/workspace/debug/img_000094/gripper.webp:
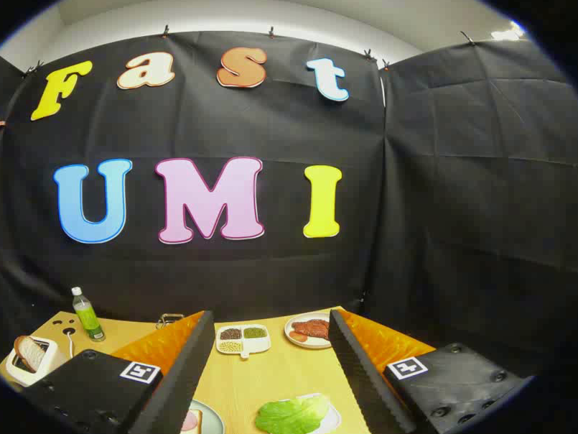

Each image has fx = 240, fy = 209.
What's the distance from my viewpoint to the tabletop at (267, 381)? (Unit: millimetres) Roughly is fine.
416 mm
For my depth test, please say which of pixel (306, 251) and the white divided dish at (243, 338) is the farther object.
Pixel (306, 251)
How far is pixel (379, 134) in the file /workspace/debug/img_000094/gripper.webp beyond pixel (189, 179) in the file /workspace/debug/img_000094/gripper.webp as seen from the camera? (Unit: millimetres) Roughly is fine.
254 mm
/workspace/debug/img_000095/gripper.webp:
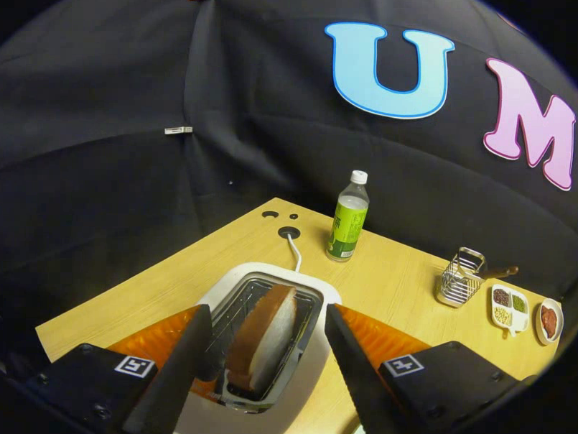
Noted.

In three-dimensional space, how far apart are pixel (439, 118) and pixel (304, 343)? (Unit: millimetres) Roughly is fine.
564 mm
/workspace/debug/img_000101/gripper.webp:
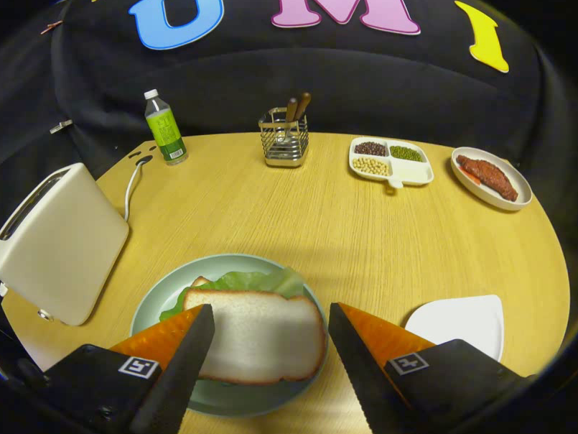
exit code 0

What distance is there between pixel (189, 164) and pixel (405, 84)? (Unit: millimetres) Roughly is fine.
566 mm
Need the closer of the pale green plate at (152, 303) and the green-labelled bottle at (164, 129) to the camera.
The pale green plate
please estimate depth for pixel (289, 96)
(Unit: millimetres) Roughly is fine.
520 mm
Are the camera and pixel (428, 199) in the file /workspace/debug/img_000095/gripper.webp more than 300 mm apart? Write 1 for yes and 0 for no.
1
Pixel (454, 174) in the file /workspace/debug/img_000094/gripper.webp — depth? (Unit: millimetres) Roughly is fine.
722 mm
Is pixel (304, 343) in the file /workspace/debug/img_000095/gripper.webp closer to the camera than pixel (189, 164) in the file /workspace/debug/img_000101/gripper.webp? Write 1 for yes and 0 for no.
1
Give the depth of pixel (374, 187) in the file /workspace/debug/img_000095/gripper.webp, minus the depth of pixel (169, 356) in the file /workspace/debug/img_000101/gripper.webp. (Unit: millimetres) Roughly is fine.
501 mm
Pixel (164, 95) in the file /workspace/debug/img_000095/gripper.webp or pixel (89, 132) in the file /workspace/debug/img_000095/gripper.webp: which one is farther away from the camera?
Pixel (164, 95) in the file /workspace/debug/img_000095/gripper.webp
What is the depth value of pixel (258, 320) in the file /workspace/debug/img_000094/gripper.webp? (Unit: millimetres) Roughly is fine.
757 mm
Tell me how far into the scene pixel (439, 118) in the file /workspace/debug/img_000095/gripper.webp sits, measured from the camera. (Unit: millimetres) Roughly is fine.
416 mm
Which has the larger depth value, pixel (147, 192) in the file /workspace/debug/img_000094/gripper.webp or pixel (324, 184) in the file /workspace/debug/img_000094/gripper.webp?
Pixel (324, 184) in the file /workspace/debug/img_000094/gripper.webp
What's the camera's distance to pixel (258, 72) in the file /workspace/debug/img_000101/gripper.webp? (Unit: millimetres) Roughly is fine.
476 mm
